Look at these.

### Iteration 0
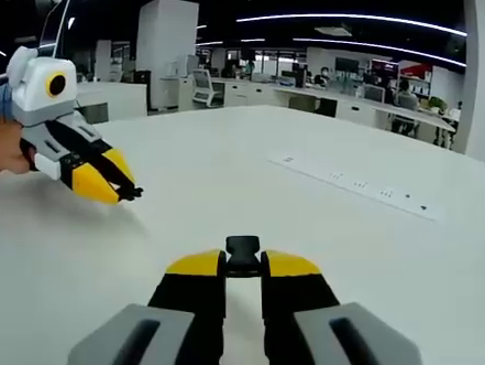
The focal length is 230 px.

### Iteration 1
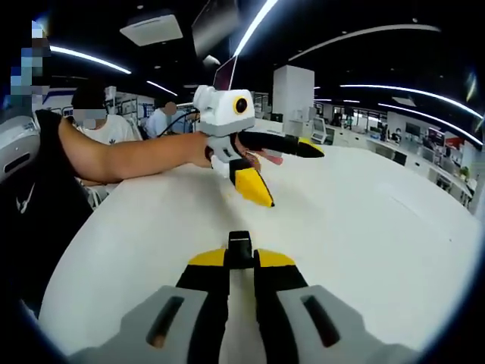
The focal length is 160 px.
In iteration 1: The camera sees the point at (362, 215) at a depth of 20.4 centimetres.

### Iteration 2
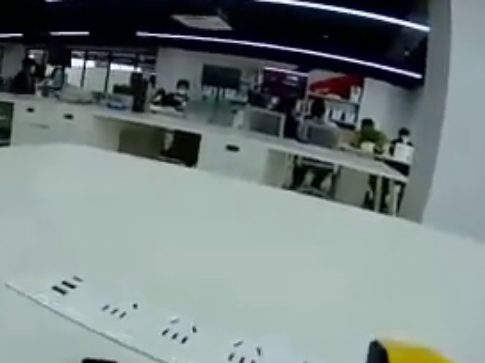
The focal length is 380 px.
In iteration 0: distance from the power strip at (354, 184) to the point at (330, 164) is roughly 7.6 centimetres
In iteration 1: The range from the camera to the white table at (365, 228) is 17.6 centimetres.
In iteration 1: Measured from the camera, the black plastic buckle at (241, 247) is 12.5 centimetres away.
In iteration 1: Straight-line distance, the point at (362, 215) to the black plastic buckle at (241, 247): 21.4 centimetres.
